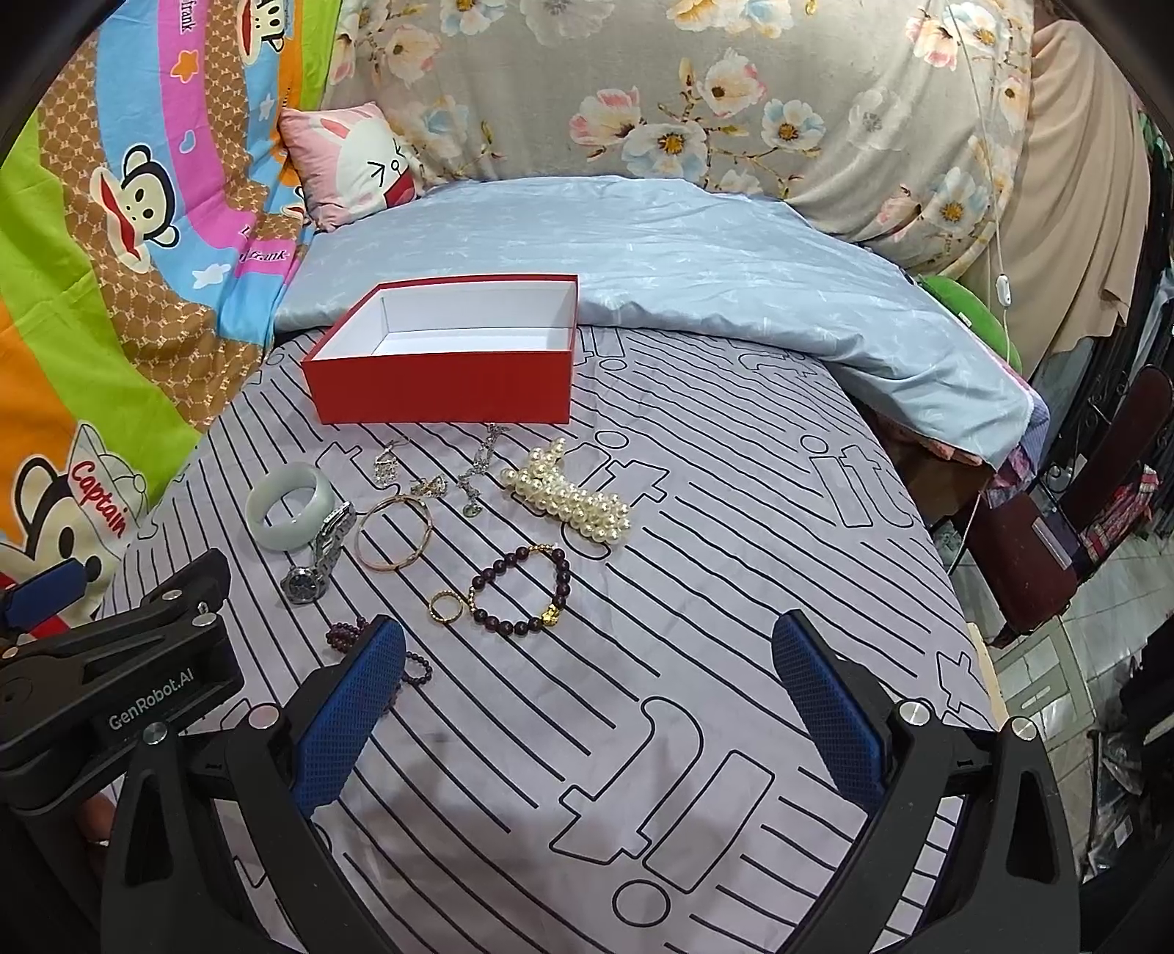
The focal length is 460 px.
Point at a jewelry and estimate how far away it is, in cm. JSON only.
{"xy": [596, 514], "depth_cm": 27.8}
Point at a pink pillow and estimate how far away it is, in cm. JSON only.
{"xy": [348, 157], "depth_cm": 70.1}
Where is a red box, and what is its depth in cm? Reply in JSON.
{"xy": [503, 326], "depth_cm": 48.1}
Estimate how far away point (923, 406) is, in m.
0.46
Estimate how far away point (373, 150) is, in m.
0.75
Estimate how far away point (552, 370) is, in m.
0.33
